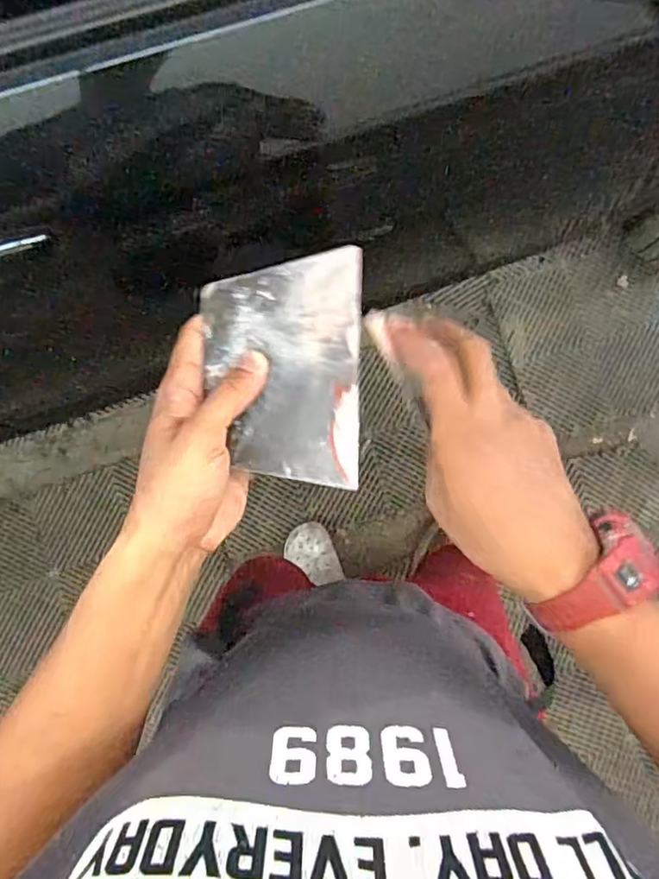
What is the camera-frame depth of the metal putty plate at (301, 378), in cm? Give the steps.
Edges: (345, 246), (341, 490)
Actual span across the line of sight ≈ 15.1 cm
Apparent span = √((345 − 341)² + (490 − 246)²) = 244 px
Focal length ≈ 610 px
Depth = focal length × actual span / apparent span = 610 × 15.1 / 244 = 37.8 cm
